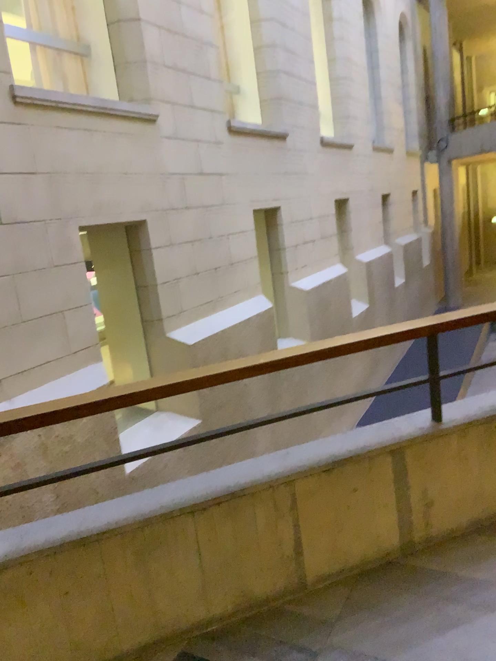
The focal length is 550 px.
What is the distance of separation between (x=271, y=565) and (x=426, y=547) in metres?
0.70

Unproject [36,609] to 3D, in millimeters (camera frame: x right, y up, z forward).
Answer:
(-681, -926, 1775)

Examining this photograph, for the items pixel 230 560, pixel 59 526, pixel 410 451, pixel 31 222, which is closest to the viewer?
pixel 59 526

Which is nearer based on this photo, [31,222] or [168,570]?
[168,570]

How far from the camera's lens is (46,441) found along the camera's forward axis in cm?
432

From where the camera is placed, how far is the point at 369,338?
2154mm

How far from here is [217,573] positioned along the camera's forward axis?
6.51 ft

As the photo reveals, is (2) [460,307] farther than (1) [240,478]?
Yes

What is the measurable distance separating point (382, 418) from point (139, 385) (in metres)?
1.07

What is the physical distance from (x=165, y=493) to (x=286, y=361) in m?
0.66

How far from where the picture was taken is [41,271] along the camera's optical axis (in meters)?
4.72

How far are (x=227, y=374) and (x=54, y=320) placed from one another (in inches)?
130

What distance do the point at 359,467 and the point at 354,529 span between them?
26cm

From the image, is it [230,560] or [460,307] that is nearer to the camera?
[230,560]

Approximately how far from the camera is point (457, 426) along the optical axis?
233 cm

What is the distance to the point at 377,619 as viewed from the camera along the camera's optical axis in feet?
6.26

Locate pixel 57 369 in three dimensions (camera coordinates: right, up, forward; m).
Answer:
(-1.66, -0.40, 4.80)

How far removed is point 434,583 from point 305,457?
0.66 metres

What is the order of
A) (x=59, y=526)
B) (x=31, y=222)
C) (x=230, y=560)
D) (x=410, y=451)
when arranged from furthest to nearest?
(x=31, y=222) → (x=410, y=451) → (x=230, y=560) → (x=59, y=526)

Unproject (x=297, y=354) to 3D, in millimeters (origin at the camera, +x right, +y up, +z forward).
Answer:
(186, -113, 2029)

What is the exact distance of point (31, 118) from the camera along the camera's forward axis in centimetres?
455

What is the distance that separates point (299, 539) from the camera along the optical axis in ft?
6.84

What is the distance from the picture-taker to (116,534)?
184 cm
